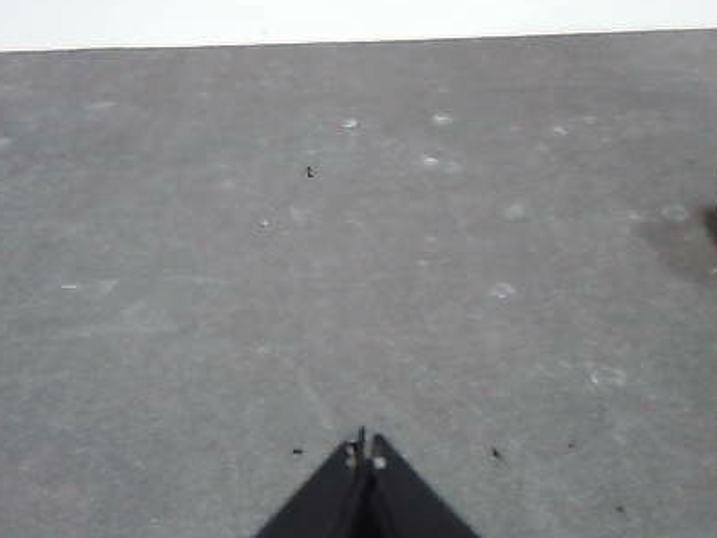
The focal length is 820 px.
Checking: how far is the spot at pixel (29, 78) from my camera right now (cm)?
It's roughly 66.8 cm from the lens.
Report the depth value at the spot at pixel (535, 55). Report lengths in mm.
About 698 mm.
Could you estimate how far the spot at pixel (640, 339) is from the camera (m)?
Its depth is about 0.353 m.
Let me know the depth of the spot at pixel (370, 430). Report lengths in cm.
That's 30.7 cm.
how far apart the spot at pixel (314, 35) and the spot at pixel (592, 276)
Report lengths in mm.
My estimate is 420 mm.
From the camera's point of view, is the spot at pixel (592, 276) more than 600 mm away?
No.
